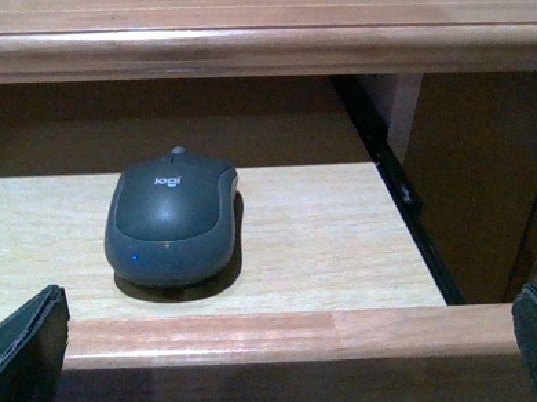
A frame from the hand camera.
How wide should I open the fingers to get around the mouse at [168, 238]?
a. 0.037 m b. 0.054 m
b
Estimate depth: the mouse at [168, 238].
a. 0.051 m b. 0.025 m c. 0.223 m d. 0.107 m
c
